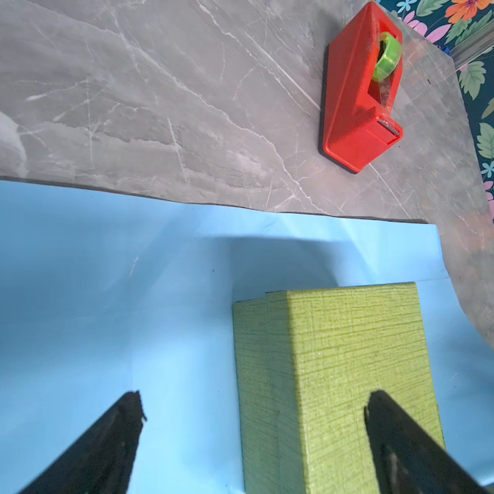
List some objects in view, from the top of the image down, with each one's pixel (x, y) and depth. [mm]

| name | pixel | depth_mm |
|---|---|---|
| green tape roll | [390, 55] | 283 |
| red tape dispenser | [363, 72] | 280 |
| green box | [309, 363] | 153 |

